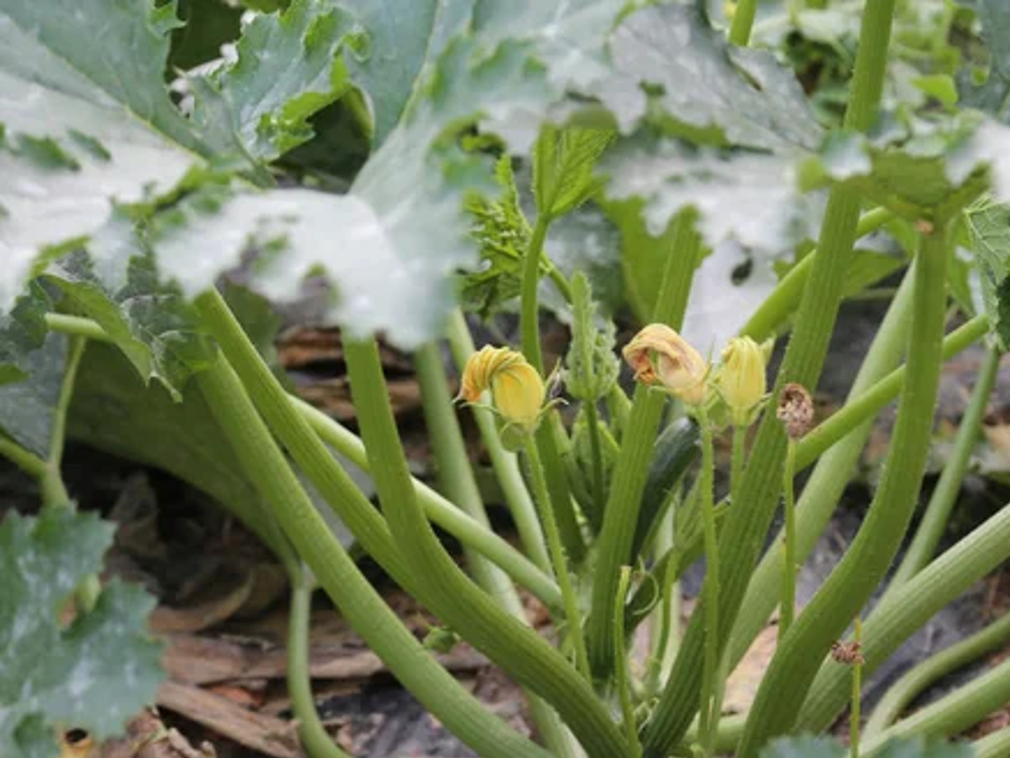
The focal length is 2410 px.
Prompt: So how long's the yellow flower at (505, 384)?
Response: ~0.045 m

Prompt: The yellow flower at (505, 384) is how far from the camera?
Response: ~1.189 m

